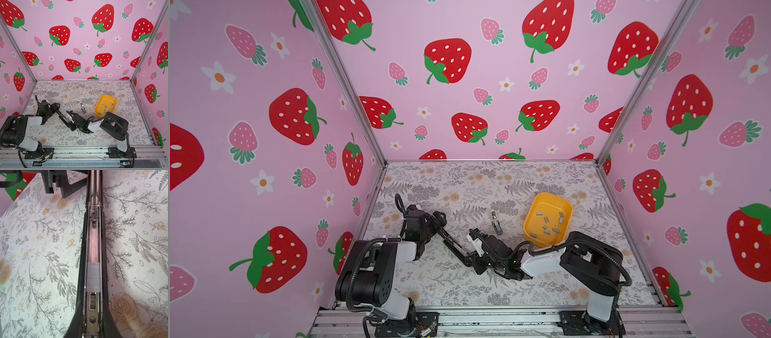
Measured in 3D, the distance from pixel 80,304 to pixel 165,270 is 9 centimeters.
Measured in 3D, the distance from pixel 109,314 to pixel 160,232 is 10 centimeters.
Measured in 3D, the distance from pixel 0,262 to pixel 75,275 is 23 centimeters.
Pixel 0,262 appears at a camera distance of 26 centimeters.
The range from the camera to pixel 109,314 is 7 centimeters.
